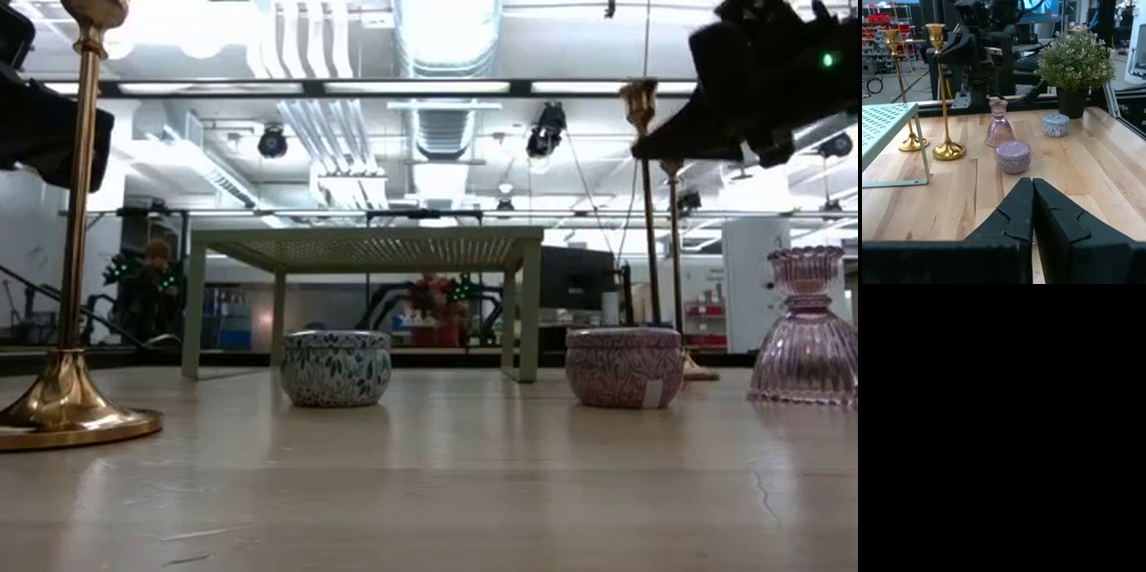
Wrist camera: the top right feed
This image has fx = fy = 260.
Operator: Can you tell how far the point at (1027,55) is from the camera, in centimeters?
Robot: 104.5 cm
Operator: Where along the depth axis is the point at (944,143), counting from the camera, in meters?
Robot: 0.513 m
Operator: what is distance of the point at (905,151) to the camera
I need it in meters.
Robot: 0.524 m
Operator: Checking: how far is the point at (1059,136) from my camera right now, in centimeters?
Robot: 57.1 cm
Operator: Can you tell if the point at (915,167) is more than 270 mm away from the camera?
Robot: yes
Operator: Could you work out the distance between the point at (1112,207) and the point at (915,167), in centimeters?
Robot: 33.4 cm
